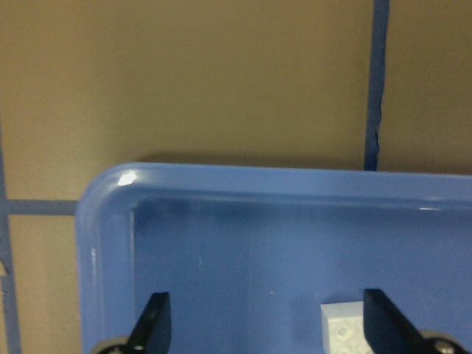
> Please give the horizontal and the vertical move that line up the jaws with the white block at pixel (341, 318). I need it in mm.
Translate 51 mm right and 35 mm down.
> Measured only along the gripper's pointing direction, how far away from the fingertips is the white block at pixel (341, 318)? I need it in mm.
About 48 mm, forward only.
